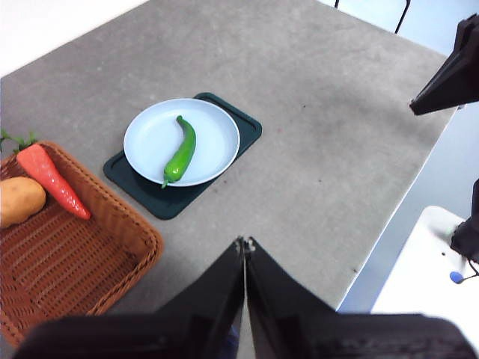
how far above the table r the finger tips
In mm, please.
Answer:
The tips are 362mm up.
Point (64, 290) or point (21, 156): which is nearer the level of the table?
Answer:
It's point (64, 290).
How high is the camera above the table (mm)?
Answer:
It's 486mm up.
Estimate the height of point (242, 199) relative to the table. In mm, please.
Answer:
Its height is 0mm.
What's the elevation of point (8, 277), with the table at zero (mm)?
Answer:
It's 22mm up.
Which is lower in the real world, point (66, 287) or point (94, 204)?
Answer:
Point (66, 287) is lower.
